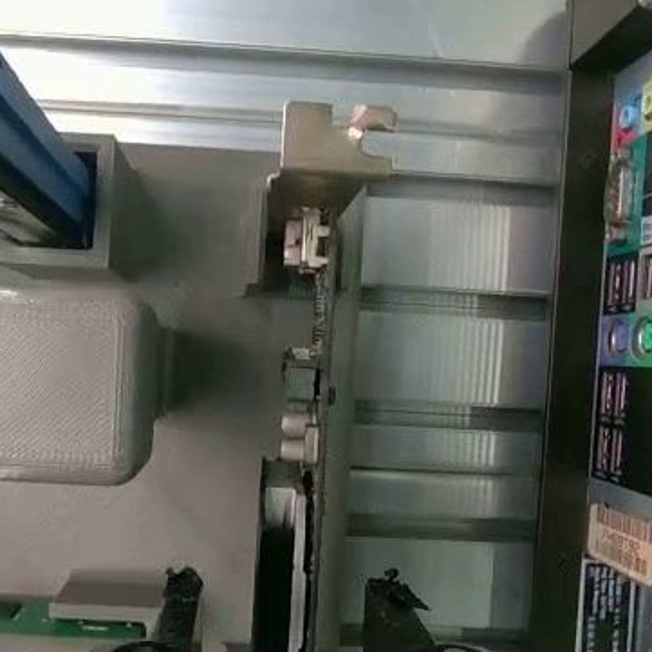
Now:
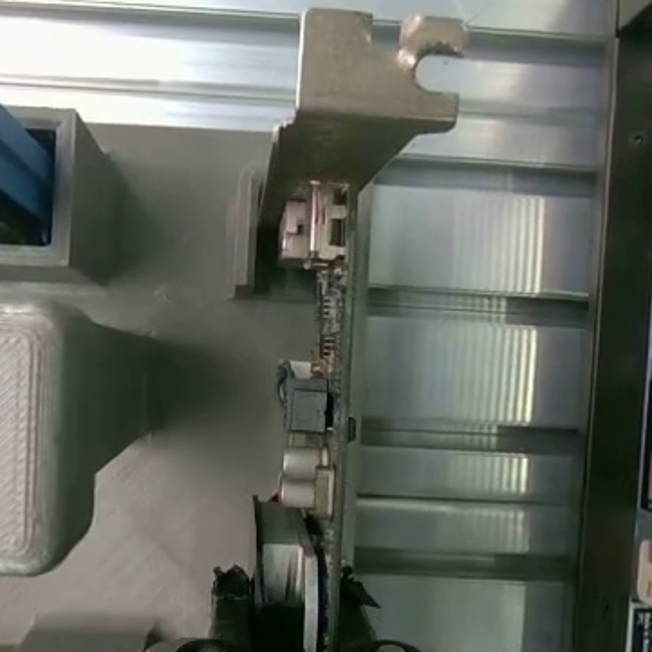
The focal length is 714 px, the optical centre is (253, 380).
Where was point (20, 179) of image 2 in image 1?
[70, 194]
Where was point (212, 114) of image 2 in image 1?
[223, 135]
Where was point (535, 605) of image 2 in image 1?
[502, 564]
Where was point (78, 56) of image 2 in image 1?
[107, 85]
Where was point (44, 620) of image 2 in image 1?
[77, 575]
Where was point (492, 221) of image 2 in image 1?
[464, 227]
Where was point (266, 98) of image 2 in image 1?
[271, 121]
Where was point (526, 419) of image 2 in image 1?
[494, 401]
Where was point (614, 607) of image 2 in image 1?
[569, 563]
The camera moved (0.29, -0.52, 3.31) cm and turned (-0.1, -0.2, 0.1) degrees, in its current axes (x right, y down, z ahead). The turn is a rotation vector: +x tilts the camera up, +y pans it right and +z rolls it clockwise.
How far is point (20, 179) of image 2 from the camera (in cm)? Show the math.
In image 1: (70, 194)
Lens distortion: small
With the camera's turn undone = (70, 194) rotated by (0.1, 0.2, -0.1) degrees = (72, 193)
Disparity in x = 72 - 20 = 52 px
Pixels from centre = 72 - 253 = -181 px
Depth = (focal length * move right - pixels from centre * move ahead) / disparity = (714 * 0.29 - (-181) * 3.31) / 52 = (207.06 - (-599.11)) / 52 = 806.17 / 52 = 15.5 cm
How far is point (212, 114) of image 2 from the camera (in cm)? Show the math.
In image 1: (223, 135)
Lens distortion: small
With the camera's turn undone = (223, 135) rotated by (0.1, 0.2, -0.1) degrees = (225, 134)
Disparity in y = 134 - 114 = 20 px
Pixels from centre = 134 - 380 = -246 px
Depth = (focal length * move down - pixels from centre * move ahead) / disparity = (714 * (-0.52) - (-246) * 3.31) / 20 = (-371.28 - (-814.26)) / 20 = 442.98 / 20 = 22.1 cm
